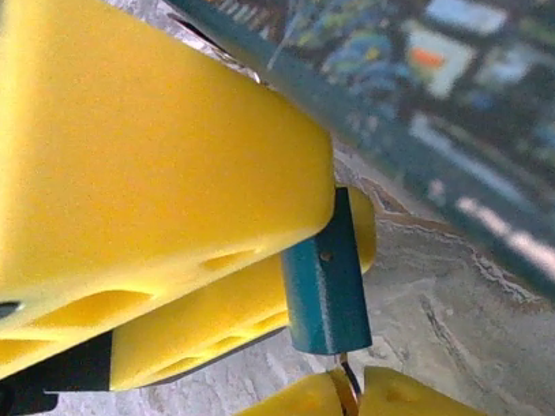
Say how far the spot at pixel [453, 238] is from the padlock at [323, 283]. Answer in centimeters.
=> 4.8 cm
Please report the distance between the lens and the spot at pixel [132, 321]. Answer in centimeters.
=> 11.7 cm
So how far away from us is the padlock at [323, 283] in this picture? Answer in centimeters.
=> 8.7 cm
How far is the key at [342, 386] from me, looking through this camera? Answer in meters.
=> 0.084 m
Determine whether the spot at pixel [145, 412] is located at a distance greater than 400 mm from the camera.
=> nope
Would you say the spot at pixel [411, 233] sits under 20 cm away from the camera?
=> yep
